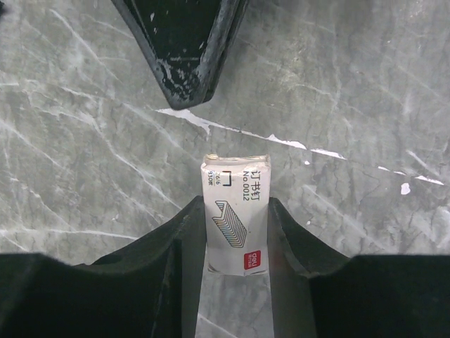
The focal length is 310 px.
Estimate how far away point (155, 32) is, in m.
0.10
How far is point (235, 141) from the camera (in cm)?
17.9
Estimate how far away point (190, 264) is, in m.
0.10
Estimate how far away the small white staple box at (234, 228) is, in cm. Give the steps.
Physical size ≈ 5.4 cm
Edges: (234, 274), (236, 157)
Apparent size = √((236 − 234)² + (274 − 157)²) = 117 px
Depth = focal length × physical size ÷ apparent size = 310 × 5.4 ÷ 117 = 14.3 cm
